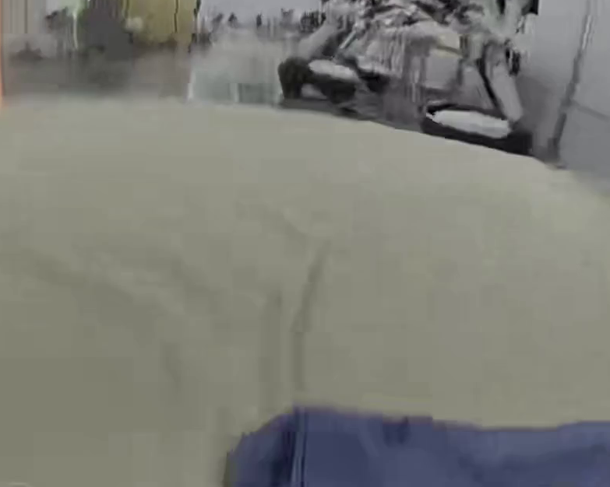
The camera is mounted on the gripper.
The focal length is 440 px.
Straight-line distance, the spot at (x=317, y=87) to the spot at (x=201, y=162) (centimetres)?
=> 331.7 centimetres
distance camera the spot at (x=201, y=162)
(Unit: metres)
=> 0.639 metres
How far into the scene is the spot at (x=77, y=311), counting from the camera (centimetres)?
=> 30.2 centimetres
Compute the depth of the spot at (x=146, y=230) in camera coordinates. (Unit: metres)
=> 0.430 metres
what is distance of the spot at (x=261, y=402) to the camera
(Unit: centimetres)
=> 25.7 centimetres
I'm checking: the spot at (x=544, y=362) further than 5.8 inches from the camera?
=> Yes
